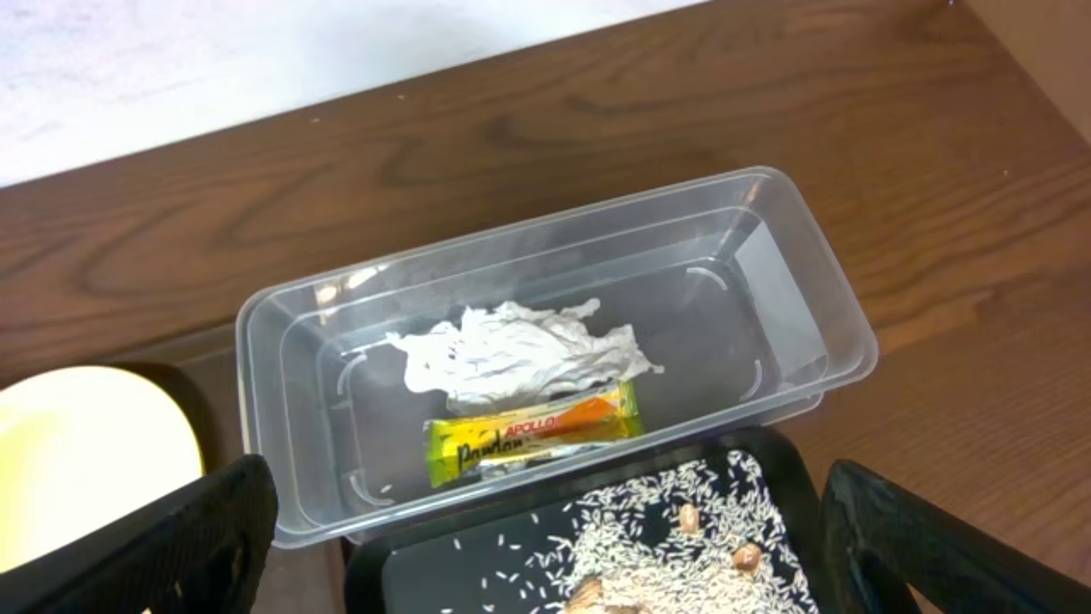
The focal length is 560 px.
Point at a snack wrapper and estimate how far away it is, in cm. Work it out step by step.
Pixel: (542, 432)
Opposite edges: (426, 455), (637, 406)
Span in pixels = √((637 − 426)² + (455 − 406)²) = 217 px
Physical span ≈ 13.5 cm
Depth = focal length × physical span ÷ span in pixels = 560 × 13.5 ÷ 217 = 34.8 cm
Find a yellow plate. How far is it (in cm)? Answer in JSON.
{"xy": [99, 452], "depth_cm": 35.9}
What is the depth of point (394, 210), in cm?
43.4
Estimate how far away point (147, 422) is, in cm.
36.2
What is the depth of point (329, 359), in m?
0.37
